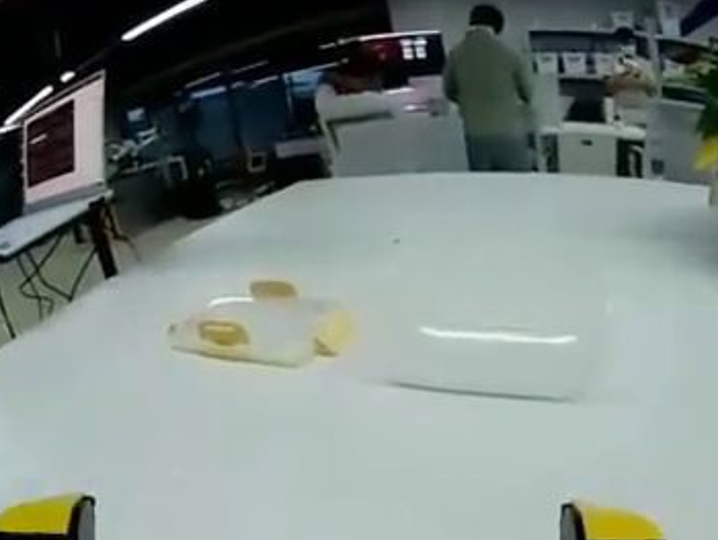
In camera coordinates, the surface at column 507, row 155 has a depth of 2.52m.
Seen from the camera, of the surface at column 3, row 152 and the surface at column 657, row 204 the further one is the surface at column 3, row 152.
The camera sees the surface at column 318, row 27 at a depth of 4.92m.
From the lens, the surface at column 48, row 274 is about 3.74m away.
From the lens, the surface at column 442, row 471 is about 0.24m away.
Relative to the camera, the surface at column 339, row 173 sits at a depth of 1.59m.
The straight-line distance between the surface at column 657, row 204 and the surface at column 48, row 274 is 4.90m.
